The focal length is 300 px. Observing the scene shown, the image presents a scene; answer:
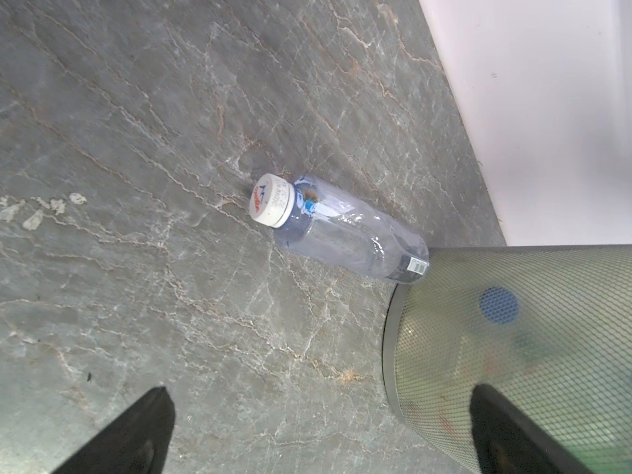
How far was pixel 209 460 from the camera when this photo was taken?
0.215 m

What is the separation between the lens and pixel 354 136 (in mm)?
299

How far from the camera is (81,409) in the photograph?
0.556 feet

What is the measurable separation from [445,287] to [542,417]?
120mm

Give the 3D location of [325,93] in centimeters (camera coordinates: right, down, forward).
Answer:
(0.9, -12.3, 27.5)

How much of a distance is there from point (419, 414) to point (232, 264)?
236mm

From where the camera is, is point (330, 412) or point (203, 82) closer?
point (203, 82)

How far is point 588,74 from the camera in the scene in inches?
14.01

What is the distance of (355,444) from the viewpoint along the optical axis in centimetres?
30.7

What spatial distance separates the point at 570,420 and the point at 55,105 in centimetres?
36.3

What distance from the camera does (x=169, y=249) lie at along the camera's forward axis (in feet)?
0.643

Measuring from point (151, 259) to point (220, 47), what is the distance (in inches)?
5.79

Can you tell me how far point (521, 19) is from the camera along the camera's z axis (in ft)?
1.157

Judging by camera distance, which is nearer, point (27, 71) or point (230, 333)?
point (27, 71)

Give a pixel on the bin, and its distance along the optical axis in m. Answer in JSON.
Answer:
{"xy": [530, 341], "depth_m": 0.235}

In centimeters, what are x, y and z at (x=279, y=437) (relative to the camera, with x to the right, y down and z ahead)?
(-3.0, 15.5, 25.1)

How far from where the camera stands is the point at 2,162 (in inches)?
5.82
